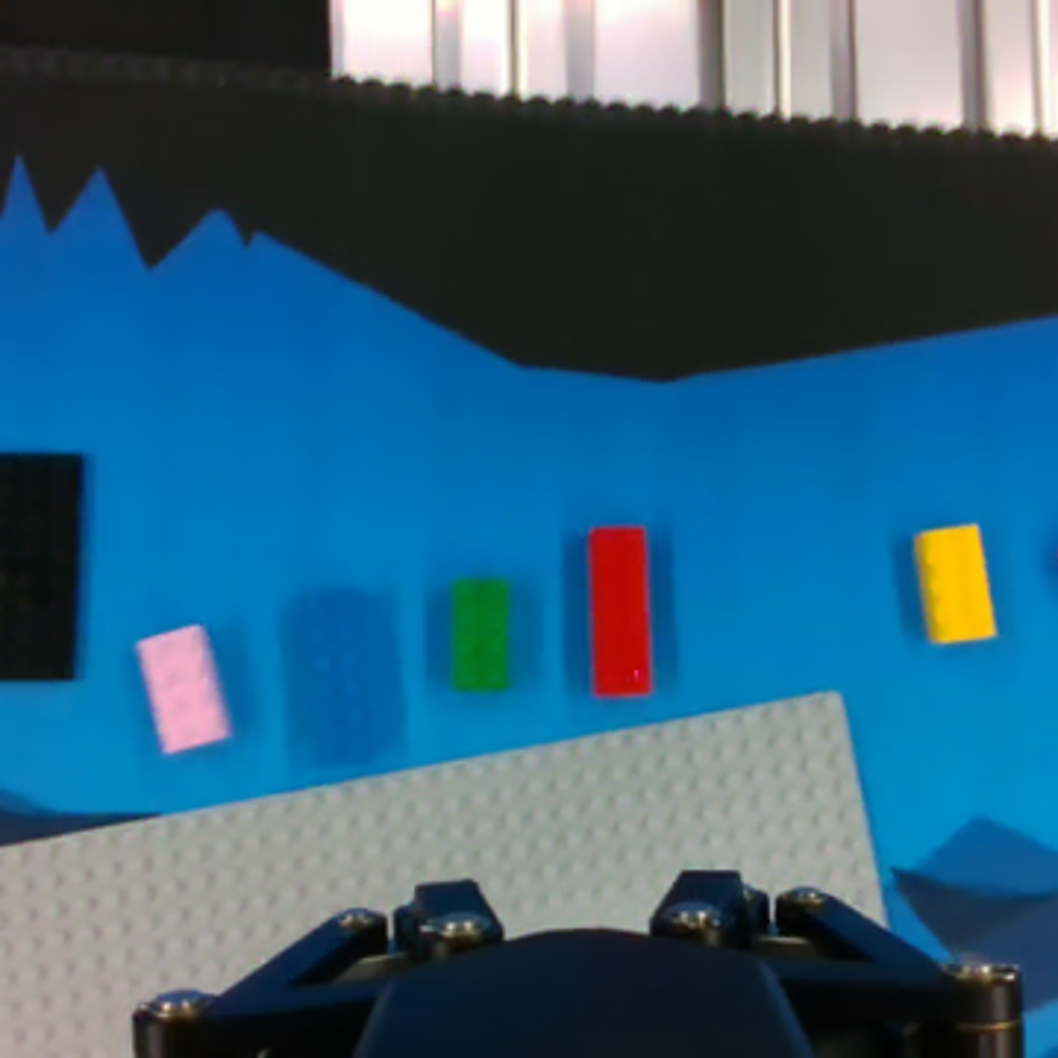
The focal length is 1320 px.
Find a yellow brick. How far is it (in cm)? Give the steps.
Location: (953, 577)
Edges: (947, 531), (962, 641)
Apparent size = sqrt((962 - 947)**2 + (641 - 531)**2) = 111 px
Actual size ~ 3.1 cm
Depth = focal length * actual size / apparent size = 1320 * 3.1 / 111 = 36.9 cm
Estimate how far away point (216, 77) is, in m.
0.374
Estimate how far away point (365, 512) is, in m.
0.367
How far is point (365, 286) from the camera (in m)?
0.371
